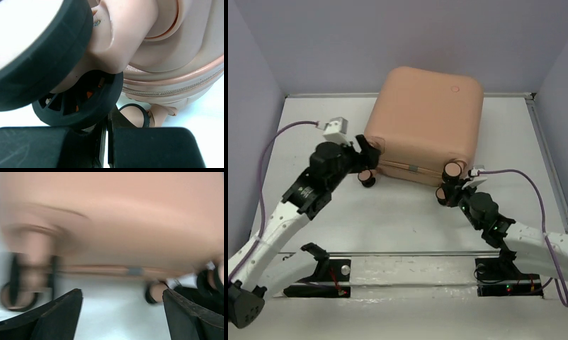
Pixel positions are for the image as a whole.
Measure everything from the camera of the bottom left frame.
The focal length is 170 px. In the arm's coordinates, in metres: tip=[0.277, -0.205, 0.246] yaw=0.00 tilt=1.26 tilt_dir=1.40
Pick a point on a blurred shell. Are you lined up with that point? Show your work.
Blurred shell: at (119, 214)
Going straight down, the gripper lands at: (72, 313)
Gap right in the picture ≈ 0.000 m
Gap up in the picture ≈ 0.086 m
Picture right, in the arm's axes = (cos(yaw), sin(yaw)) = (cos(0.00), sin(0.00)) = (1.000, 0.000)
Picture up, in the arm's axes = (-sin(yaw), cos(yaw)) = (0.000, 1.000)
Move = gap right * picture right + gap up * picture up = 0.000 * (1.000, 0.000) + 0.086 * (0.000, 1.000) = (0.000, 0.086) m
New position = tip + move = (0.277, -0.205) + (0.000, 0.086) = (0.277, -0.119) m
Length of the move = sqrt(0.000^2 + 0.086^2) = 0.086 m
Lined up (within 0.02 m)? 0.086 >= 0.02, so no
